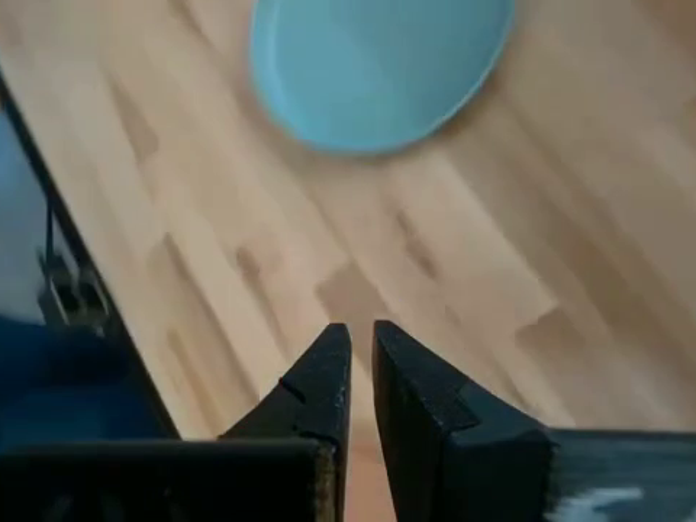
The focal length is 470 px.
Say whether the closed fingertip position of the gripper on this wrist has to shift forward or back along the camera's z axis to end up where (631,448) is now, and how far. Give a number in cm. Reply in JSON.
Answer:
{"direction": "back", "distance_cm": 7.3}

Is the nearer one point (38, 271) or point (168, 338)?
point (168, 338)

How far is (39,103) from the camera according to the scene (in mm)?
479

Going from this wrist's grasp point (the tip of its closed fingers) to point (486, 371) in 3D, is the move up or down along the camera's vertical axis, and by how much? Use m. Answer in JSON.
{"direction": "down", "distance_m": 0.053}

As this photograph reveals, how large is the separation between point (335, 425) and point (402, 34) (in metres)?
0.322

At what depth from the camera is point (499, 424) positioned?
6.3 cm

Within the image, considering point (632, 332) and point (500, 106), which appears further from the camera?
point (500, 106)

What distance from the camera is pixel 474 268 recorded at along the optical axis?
0.312 metres

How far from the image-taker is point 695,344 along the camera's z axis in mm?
269

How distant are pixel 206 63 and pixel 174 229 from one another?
0.479ft

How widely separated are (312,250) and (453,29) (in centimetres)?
17.8

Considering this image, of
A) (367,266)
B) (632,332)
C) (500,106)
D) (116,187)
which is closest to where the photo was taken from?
(632,332)

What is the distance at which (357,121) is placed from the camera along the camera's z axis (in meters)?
0.339

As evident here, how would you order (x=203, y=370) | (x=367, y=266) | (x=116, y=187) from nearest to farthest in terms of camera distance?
(x=367, y=266) → (x=203, y=370) → (x=116, y=187)

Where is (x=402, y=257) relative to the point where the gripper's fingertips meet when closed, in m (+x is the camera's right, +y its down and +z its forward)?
(0.034, -0.021, 0.221)

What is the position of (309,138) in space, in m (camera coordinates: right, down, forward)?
(-0.029, -0.090, 0.343)

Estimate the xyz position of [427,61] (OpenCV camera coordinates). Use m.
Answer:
(0.053, -0.134, 0.320)

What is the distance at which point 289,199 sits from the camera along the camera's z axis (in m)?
0.363

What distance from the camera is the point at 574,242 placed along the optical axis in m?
0.291

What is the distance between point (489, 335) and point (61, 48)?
498 millimetres

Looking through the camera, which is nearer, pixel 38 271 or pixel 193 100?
pixel 193 100

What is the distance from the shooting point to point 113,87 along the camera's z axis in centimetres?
43.6

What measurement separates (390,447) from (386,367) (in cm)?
1.4

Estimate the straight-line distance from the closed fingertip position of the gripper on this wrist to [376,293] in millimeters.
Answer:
228

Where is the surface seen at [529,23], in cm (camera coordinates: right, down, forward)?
(11.3, -14.8, 29.9)

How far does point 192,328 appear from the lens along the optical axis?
0.399m

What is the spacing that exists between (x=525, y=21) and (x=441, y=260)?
158 mm
